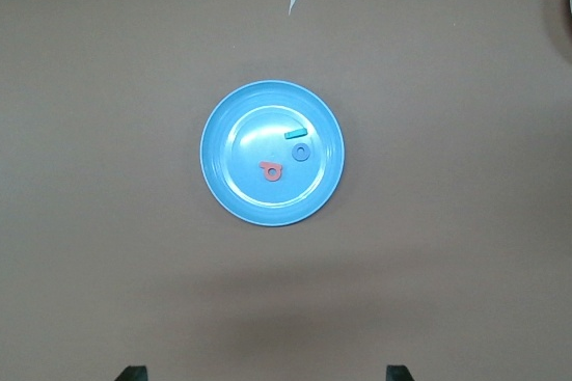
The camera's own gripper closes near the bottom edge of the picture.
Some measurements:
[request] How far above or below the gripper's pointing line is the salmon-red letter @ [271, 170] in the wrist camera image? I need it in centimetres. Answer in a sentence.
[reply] In the gripper frame, the vertical correction needed to align with the salmon-red letter @ [271, 170] is 9.9 centimetres up.
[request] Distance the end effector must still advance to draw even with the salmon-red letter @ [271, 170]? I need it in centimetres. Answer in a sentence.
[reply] Measured along the approach axis, the fingertips are short of the salmon-red letter @ [271, 170] by 41.8 centimetres.
